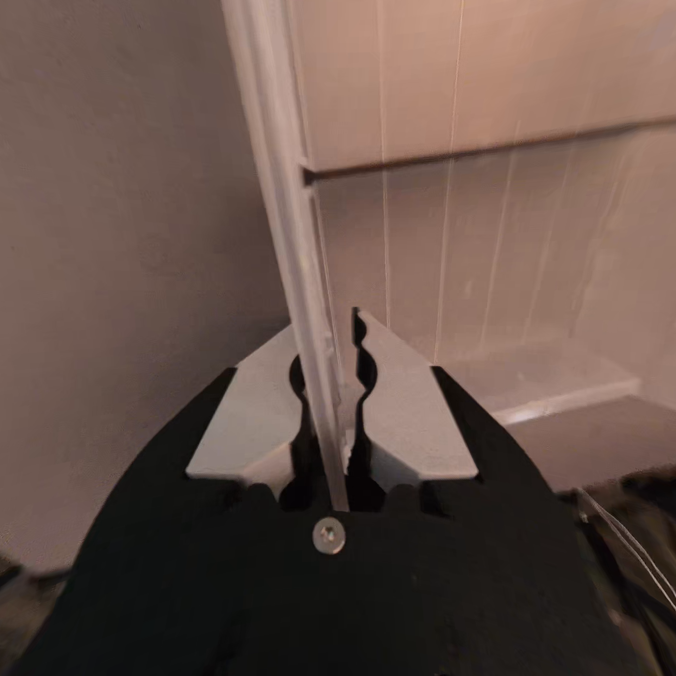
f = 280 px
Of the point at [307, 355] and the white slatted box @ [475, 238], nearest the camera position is the point at [307, 355].
